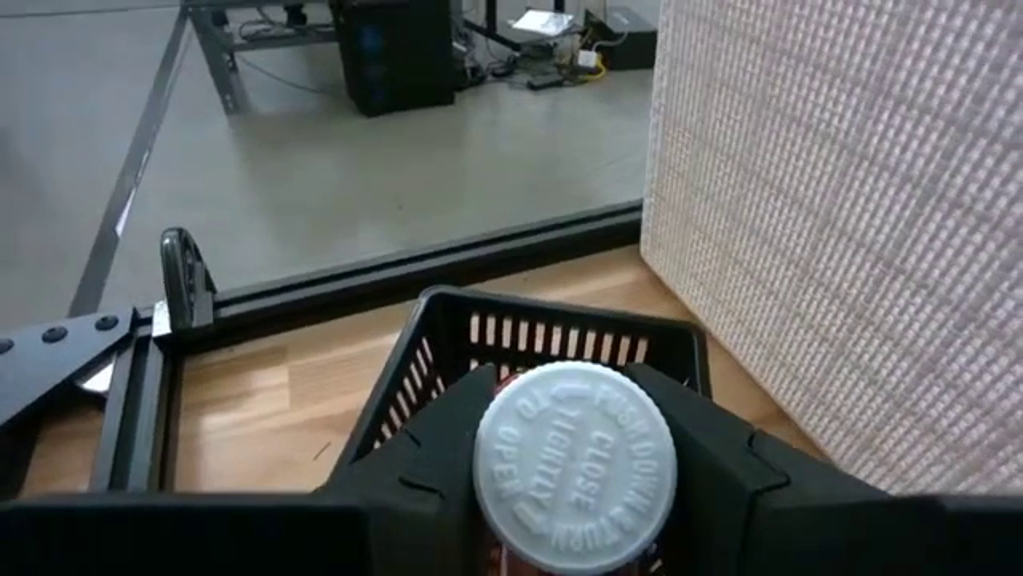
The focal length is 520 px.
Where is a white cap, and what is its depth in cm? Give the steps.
Pixel: (573, 458)
Endpoints: (473, 468), (675, 468)
Size in the image = 675 - 473 = 202 px
Real size ≈ 2.8 cm
Depth = focal length × real size / size in the image = 520 × 2.8 / 202 = 7.2 cm
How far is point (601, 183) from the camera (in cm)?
216.8
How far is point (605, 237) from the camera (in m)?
0.31
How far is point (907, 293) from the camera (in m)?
0.16
